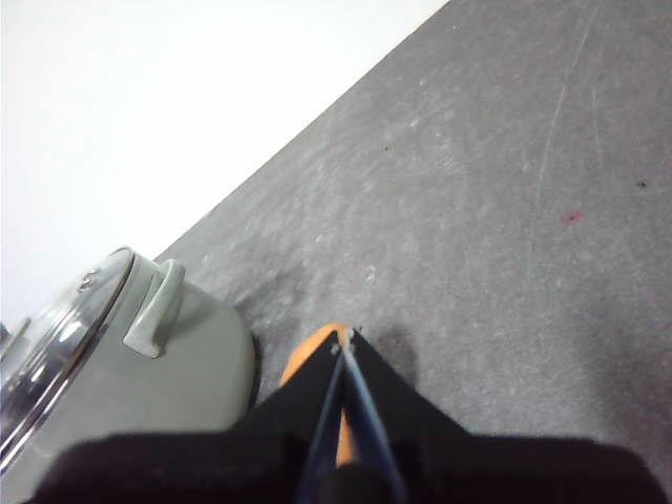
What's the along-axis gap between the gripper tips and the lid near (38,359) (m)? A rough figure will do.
0.16m
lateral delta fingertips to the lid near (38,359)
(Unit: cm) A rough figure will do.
Left by 21cm
